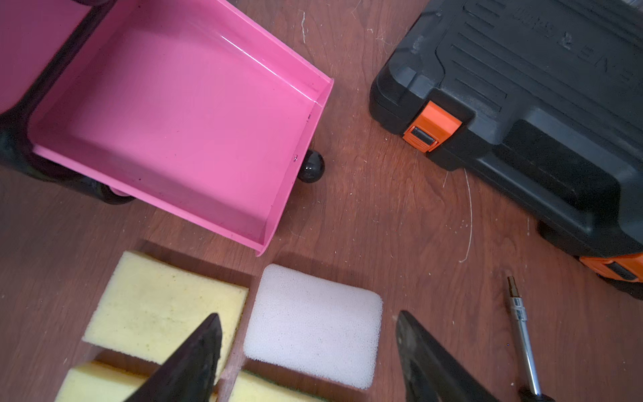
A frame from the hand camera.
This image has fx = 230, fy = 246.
**how far r the fingers from the white sponge at [315, 320]
1) 5.6 centimeters
2) 11.4 centimeters**
2

